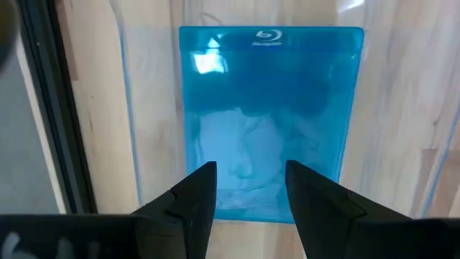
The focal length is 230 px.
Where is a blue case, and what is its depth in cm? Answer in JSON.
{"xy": [269, 75], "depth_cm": 18.3}
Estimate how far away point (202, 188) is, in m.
0.077
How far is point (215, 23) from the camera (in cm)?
18.3
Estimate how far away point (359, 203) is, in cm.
6.5
